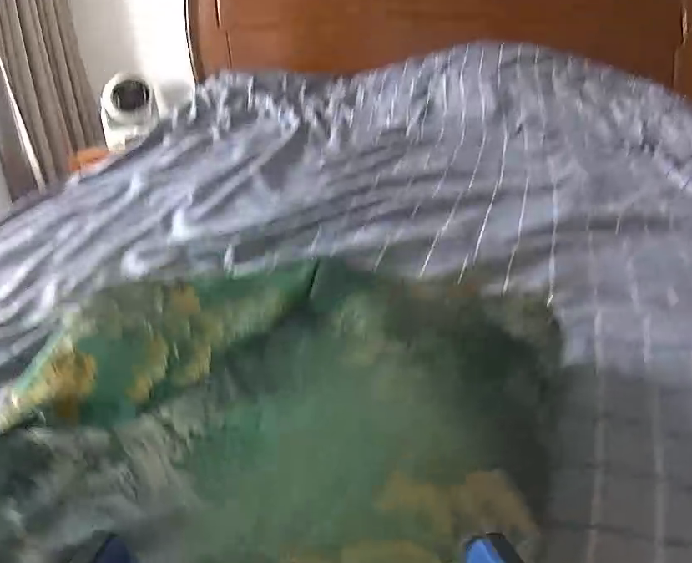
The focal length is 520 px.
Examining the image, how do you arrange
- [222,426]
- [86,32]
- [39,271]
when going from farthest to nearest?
1. [86,32]
2. [39,271]
3. [222,426]

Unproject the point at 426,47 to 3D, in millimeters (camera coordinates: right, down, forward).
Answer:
(268, -763, 1520)

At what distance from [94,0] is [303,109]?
1447 millimetres

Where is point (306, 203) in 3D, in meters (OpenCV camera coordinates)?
(-0.058, -0.120, 0.777)

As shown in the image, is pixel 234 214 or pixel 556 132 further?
pixel 556 132

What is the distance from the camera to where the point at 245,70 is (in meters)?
1.594

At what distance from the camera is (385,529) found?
0.617 feet

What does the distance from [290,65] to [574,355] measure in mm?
1564

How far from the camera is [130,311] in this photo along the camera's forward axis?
0.277 m

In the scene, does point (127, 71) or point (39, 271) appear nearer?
point (39, 271)

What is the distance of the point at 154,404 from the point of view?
0.776 feet

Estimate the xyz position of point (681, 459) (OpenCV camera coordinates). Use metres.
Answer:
(0.234, 0.105, 0.282)

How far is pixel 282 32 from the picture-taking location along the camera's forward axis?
164.9 cm

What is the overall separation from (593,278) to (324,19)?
1.413 metres

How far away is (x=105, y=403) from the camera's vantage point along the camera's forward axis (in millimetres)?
232

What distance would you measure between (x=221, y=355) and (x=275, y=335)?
0.032 m

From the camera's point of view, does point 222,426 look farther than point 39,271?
No

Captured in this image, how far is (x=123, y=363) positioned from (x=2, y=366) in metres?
0.285

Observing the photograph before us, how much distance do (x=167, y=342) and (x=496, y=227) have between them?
1.683 ft

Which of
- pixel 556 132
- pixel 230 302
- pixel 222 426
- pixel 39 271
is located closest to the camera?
pixel 222 426

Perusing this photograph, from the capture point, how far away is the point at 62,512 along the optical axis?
0.597 ft

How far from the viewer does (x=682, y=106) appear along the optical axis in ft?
3.529

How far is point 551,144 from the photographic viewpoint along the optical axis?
3.501 ft
